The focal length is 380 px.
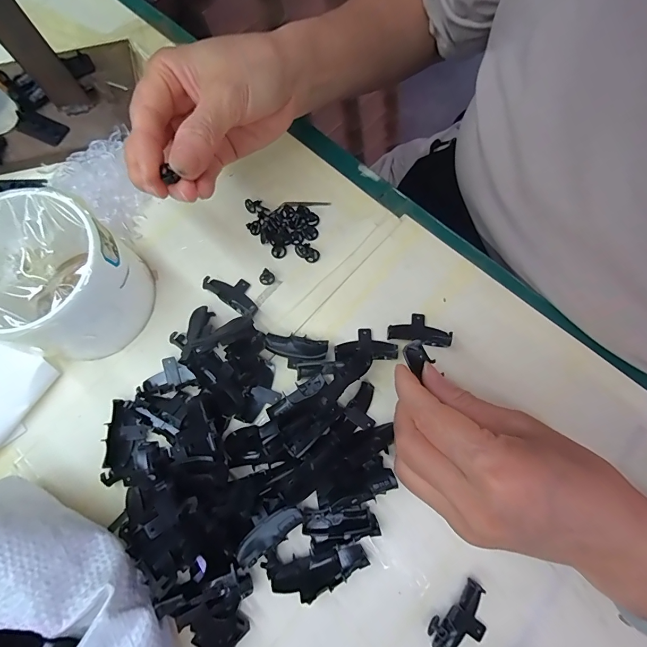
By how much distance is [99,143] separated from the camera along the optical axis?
0.940 ft

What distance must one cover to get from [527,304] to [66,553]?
29.9cm

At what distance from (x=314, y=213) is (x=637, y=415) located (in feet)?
0.842

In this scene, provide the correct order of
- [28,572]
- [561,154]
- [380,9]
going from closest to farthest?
1. [28,572]
2. [561,154]
3. [380,9]

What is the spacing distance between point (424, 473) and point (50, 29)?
0.469m

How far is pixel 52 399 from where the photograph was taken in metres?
0.250

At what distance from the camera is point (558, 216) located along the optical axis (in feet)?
0.762

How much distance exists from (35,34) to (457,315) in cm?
33.8

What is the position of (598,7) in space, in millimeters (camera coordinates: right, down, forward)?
(133, -153, 182)

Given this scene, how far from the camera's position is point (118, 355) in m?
0.258

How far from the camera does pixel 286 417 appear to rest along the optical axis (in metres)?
0.229

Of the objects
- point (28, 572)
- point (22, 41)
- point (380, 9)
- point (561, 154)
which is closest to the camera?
point (28, 572)

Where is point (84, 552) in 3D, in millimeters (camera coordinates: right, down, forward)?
(-113, 109, 179)

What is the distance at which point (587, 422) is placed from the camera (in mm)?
242

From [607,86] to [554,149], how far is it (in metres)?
0.037

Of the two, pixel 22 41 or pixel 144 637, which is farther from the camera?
pixel 22 41

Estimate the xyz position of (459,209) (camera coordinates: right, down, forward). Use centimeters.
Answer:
(12.7, -10.7, 35.2)

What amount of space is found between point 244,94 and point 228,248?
0.104 meters

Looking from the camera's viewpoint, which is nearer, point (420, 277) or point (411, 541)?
point (411, 541)

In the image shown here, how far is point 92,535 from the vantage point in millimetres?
185

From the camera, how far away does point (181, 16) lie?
1.911 feet

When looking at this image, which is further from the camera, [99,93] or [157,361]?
[99,93]

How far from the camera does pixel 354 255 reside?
27.6 centimetres
